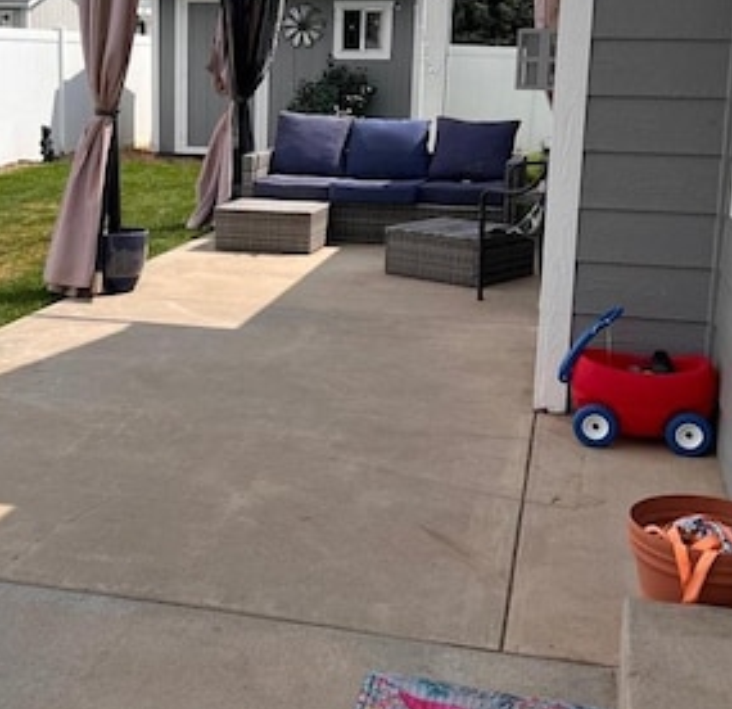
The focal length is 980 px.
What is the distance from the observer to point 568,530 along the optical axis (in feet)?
10.4

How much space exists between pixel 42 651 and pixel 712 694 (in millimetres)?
1599

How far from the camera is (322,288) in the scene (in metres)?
6.52

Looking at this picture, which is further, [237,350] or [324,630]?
[237,350]

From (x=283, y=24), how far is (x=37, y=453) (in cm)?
1053

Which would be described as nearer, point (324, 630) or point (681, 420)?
point (324, 630)

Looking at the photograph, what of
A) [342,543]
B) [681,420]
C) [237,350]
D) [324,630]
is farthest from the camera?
[237,350]

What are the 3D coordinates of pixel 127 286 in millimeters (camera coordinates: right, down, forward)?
(-1480, -443, 6263)

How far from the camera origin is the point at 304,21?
42.8ft

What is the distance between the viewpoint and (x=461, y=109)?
1376 centimetres

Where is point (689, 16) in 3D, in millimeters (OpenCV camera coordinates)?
(1275, -1329, 3650)

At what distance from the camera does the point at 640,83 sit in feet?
12.4

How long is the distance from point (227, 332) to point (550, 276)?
2.05 meters

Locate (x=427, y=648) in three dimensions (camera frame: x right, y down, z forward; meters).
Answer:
(0.16, 0.74, 2.54)

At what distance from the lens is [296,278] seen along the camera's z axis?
682cm

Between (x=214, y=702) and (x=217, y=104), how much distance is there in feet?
42.2

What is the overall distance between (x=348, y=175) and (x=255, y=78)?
1.25 metres

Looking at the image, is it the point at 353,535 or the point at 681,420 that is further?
the point at 681,420

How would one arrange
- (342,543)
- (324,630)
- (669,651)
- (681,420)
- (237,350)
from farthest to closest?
(237,350), (681,420), (342,543), (324,630), (669,651)

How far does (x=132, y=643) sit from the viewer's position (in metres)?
2.58

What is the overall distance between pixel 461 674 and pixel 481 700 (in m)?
0.11

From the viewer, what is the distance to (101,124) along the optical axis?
6.04 meters

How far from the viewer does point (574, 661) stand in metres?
2.48
